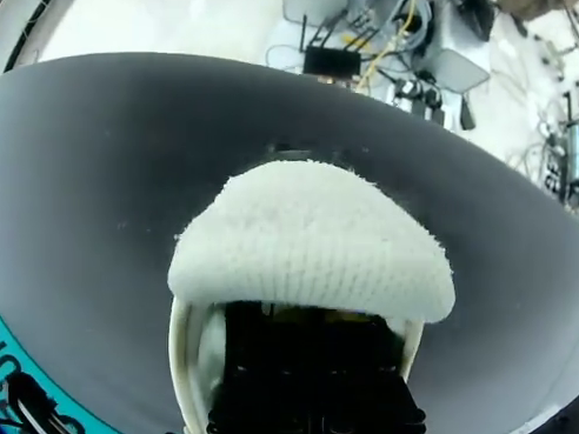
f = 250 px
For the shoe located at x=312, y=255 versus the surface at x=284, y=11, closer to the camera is the shoe located at x=312, y=255.
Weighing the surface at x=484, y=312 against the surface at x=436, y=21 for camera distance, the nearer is the surface at x=484, y=312.
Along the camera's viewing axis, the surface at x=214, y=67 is 5.1 inches out.
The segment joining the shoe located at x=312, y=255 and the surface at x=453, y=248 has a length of 5.4 inches.
